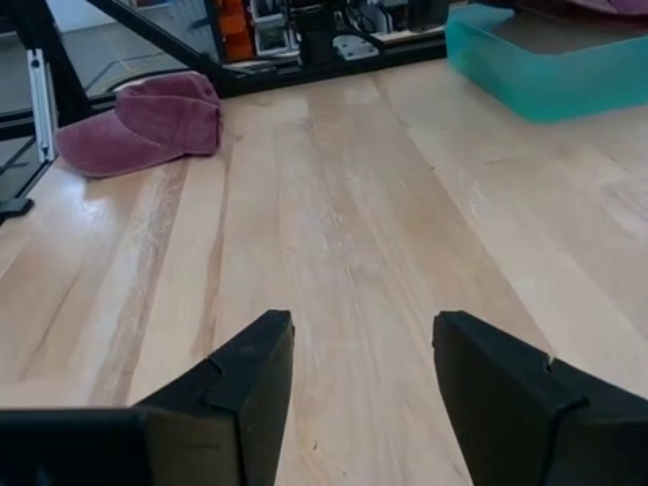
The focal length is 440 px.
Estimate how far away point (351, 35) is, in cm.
64.1
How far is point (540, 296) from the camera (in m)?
0.264
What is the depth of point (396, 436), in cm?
20.9
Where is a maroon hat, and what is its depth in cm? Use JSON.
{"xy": [161, 127], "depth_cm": 48.4}
